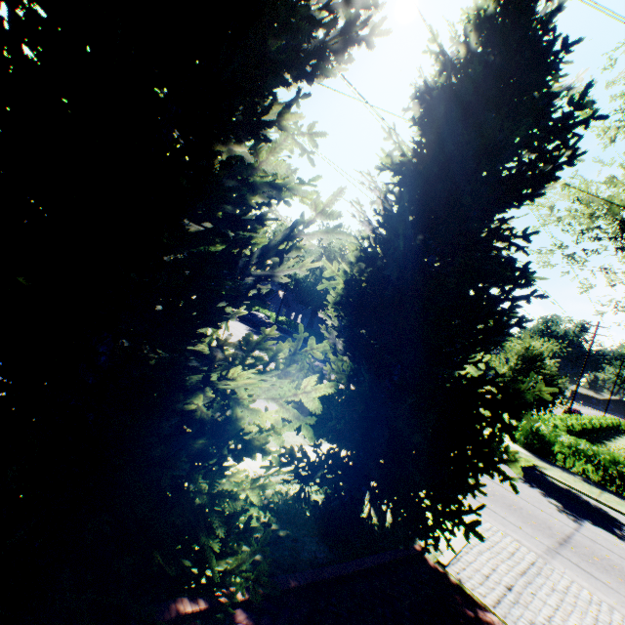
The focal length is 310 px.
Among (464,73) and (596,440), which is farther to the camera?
(596,440)

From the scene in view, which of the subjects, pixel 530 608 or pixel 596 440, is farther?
pixel 596 440

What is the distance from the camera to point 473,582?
6.27m

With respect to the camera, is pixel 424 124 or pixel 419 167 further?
pixel 424 124

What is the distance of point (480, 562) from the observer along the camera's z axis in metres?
6.91

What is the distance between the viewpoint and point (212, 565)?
1.96 metres

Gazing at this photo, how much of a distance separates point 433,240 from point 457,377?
2.98 m

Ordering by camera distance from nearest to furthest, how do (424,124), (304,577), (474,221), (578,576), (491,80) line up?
(304,577) < (474,221) < (491,80) < (424,124) < (578,576)

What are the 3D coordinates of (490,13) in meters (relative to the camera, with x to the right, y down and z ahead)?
(3.25, -5.45, 5.69)

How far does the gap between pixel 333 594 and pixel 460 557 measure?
4.13 m

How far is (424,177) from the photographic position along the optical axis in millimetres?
6246

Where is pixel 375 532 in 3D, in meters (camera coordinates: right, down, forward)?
(1.33, 4.67, 6.62)

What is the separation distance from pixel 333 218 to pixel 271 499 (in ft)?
20.0

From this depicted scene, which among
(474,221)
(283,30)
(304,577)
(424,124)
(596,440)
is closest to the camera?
(283,30)

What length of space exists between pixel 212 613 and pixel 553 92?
970 cm

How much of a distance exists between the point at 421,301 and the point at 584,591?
768 centimetres

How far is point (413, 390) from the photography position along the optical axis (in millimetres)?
6492

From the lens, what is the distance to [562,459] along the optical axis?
17.8 m

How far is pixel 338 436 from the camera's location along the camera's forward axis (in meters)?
5.51

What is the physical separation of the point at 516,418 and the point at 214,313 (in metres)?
4.69

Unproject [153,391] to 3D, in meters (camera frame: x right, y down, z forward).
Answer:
(-1.70, 0.84, 3.36)

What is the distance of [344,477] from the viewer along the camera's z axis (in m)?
6.23

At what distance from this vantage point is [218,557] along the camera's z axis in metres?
2.93
